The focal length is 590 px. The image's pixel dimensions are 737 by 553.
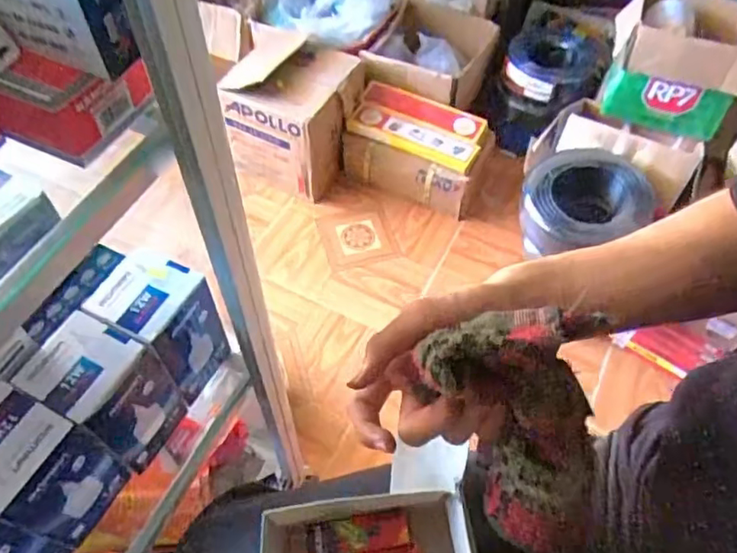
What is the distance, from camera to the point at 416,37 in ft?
4.950

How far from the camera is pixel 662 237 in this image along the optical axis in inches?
16.73

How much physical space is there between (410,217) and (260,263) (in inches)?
15.05

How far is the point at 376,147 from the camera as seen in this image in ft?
4.507

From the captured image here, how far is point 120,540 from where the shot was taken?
79.8cm

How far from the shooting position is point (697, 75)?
1118mm

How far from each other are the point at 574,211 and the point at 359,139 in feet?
1.709

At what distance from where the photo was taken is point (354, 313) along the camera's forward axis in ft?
4.219

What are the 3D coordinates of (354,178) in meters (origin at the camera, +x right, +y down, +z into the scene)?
(-0.034, -0.238, 1.419)

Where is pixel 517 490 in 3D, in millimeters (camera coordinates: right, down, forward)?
(94, 134, 367)

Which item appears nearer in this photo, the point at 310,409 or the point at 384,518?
the point at 384,518

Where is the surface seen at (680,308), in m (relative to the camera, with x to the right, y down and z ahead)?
(0.223, 0.023, 0.419)

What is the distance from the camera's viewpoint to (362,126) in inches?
54.12

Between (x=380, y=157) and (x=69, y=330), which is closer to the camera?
(x=69, y=330)

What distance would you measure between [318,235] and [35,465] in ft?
3.138

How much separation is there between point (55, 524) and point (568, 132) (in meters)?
1.031

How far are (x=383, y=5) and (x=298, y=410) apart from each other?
1.000 m

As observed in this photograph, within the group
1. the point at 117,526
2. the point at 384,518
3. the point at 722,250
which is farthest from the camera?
the point at 117,526

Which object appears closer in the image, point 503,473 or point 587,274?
point 503,473

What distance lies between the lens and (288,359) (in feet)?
3.936

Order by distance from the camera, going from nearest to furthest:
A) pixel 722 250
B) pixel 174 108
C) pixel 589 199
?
pixel 174 108 < pixel 722 250 < pixel 589 199

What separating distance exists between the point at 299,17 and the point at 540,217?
0.822m

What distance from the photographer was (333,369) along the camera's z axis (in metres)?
1.213
